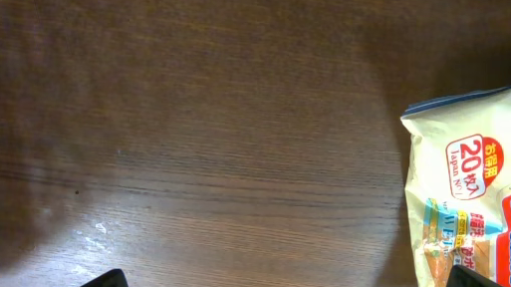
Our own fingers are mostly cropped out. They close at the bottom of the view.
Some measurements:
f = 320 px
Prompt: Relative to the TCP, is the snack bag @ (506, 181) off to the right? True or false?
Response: True

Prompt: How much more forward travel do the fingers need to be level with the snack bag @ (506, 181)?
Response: 0.098 m

